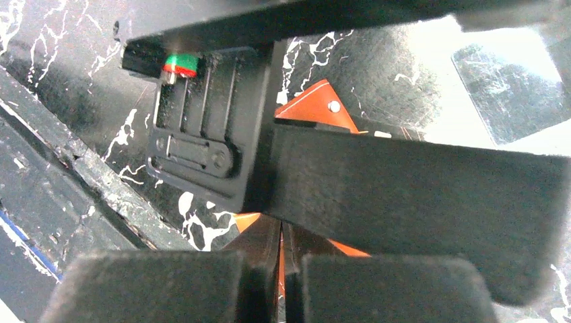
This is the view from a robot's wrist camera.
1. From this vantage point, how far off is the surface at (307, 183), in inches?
Around 2.4 inches.
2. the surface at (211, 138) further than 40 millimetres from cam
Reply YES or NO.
YES
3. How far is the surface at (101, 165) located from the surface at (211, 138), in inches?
About 7.0 inches, straight-line.
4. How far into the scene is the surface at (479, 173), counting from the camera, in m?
About 0.042 metres.
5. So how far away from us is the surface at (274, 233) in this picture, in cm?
About 9.3 centimetres from the camera.
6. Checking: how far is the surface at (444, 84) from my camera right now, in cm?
Close to 14.8 centimetres.
